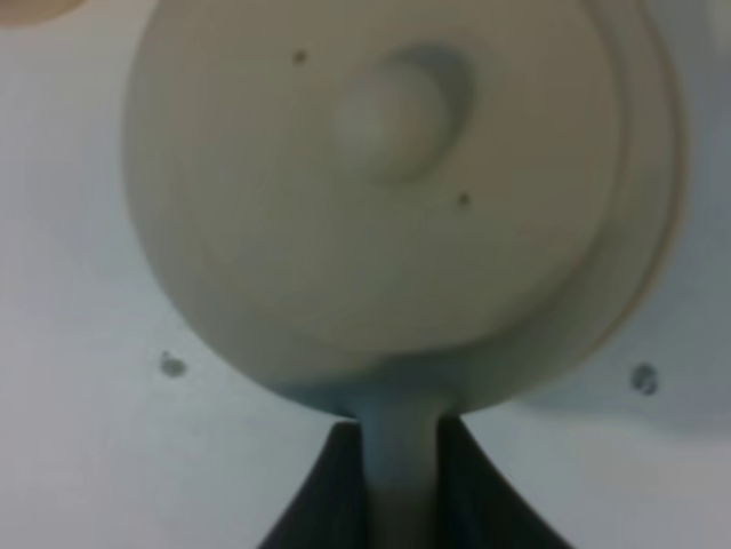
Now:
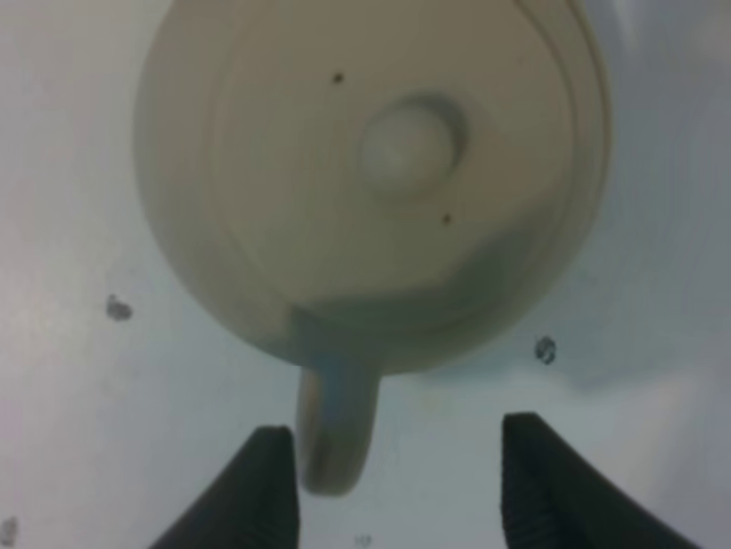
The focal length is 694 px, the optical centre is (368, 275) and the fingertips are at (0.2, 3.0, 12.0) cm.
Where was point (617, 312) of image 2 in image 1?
out of view
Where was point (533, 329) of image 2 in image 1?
[628, 355]
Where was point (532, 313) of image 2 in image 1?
[623, 338]
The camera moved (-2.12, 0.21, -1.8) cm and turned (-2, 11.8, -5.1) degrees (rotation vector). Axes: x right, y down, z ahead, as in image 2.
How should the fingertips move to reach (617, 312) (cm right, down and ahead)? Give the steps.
Same point in image 1: out of view, so can't triangulate
Depth by eye ≈ 19.1 cm
Right of the camera = (x - centre x) × depth / focal length = (617 - 368) × 19.1 / 694 = 6.9 cm
Down from the camera = (y - centre y) × depth / focal length = (312 - 275) × 19.1 / 694 = 1.0 cm
From the fingertips = (right, down, depth) - fingertips = (6.9, 1.0, 19.1) - (0.2, 3.0, 12.0) = (6.7, -2.0, 7.1) cm
Between the fingers? no
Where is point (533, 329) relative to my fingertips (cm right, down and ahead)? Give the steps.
Same point in image 1: (628, 355)
Lens distortion: small
Corrected for the turn = (628, 355) rotated by (2, -11.8, 5.1) degrees = (468, 342)
Parallax in x = 468 - 533 = -65 px
Pixels from centre = 468 - 368 = 100 px
Depth = (focal length × move right - pixels from centre × move ahead) / parallax = (694 × (-2.12) - 100 × (-1.8)) / (-65) = (-1471.28 - (-180)) / (-65) = -1291.28 / (-65) = 19.9 cm
Right of the camera = (x - centre x) × depth / focal length = (533 - 368) × 19.9 / 694 = 4.7 cm
Down from the camera = (y - centre y) × depth / focal length = (329 - 275) × 19.9 / 694 = 1.5 cm
From the fingertips = (right, down, depth) - fingertips = (4.7, 1.5, 19.9) - (0.2, 3.0, 12.0) = (4.5, -1.5, 7.9) cm
Between the fingers? no
